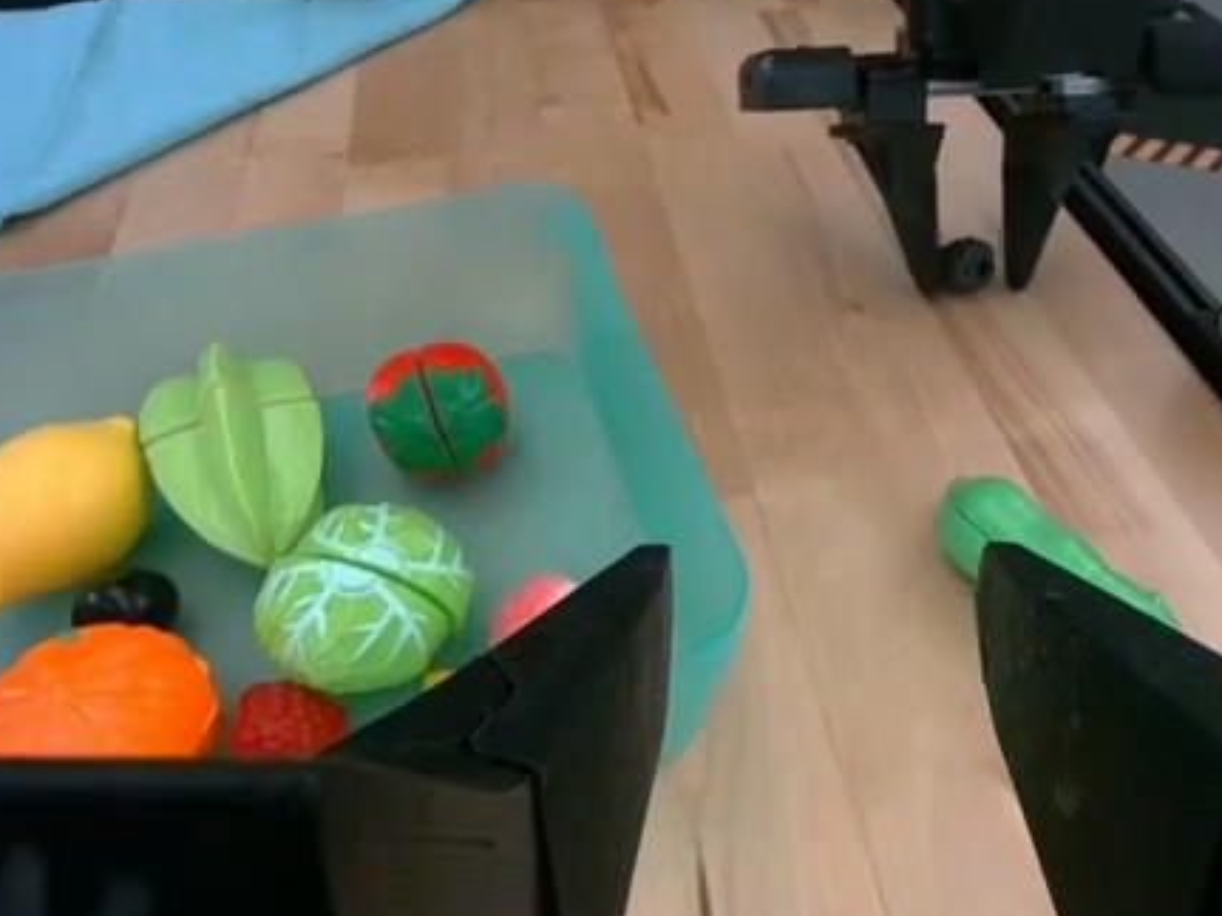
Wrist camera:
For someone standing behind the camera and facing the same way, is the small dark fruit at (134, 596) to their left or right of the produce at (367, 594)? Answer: left
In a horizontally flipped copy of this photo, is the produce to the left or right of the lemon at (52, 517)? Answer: left
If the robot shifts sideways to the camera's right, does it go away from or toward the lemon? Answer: away from
